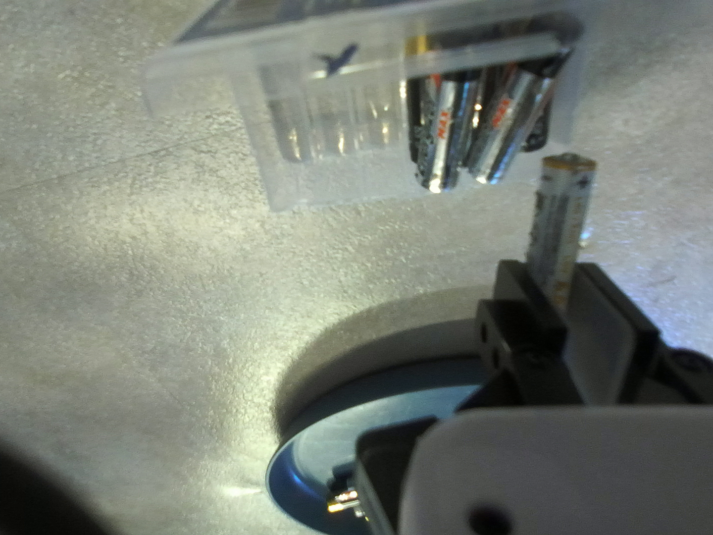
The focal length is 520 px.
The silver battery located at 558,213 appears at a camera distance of 14.1 cm.
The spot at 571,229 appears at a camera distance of 14.2 cm.
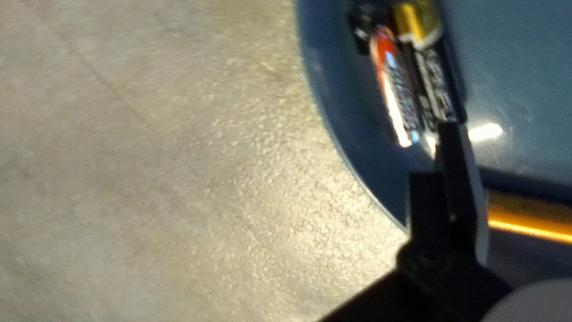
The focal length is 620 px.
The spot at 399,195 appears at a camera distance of 21.6 cm.
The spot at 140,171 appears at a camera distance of 25.9 cm.
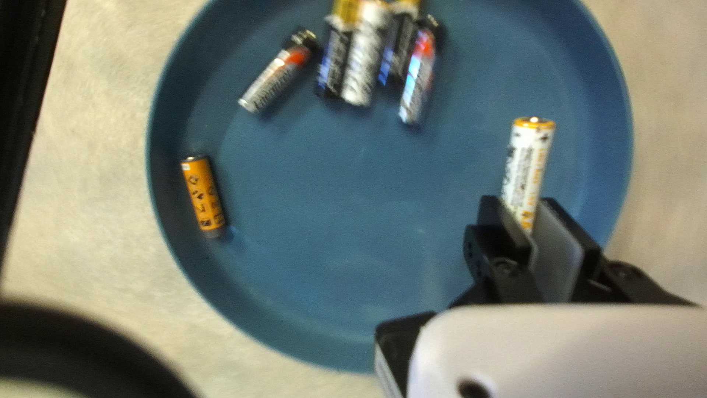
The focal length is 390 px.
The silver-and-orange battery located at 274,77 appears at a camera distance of 19.4 cm.
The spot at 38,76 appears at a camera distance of 21.3 cm.
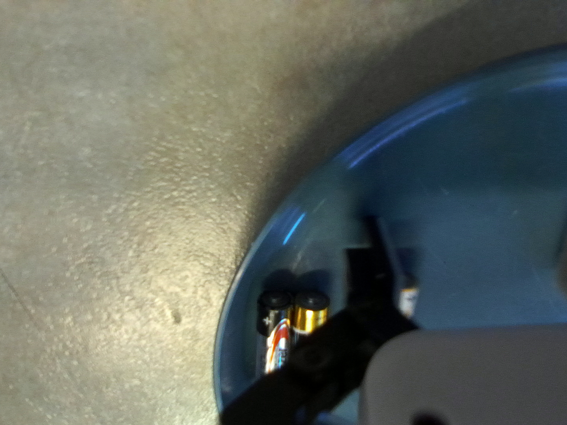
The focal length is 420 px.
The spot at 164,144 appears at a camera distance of 14.6 cm.
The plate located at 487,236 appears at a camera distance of 15.4 cm.
